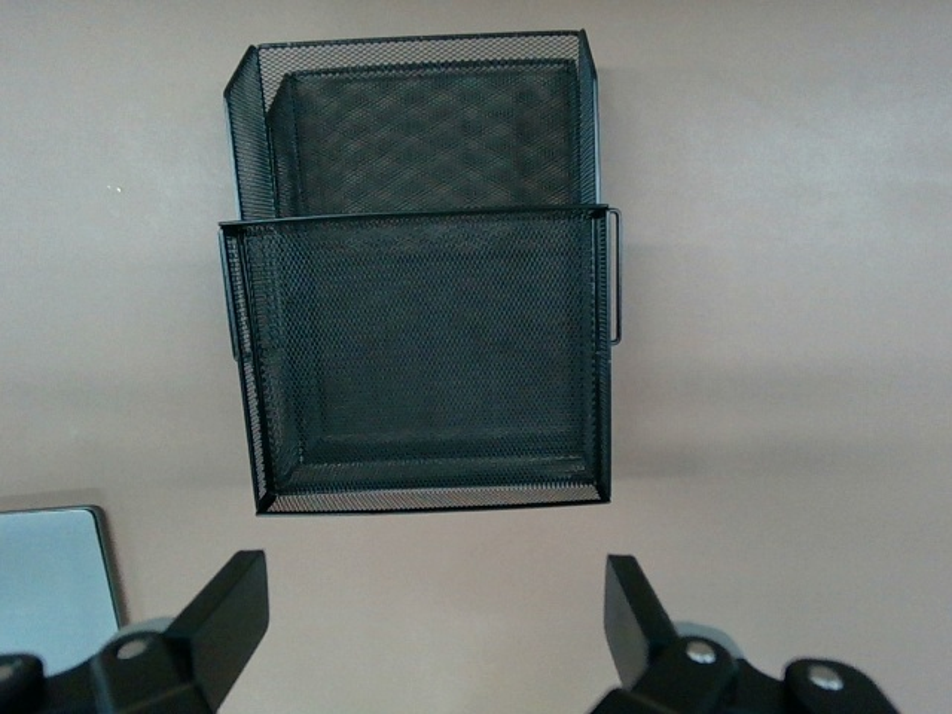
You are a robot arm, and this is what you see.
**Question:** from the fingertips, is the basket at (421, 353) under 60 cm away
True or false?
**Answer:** true

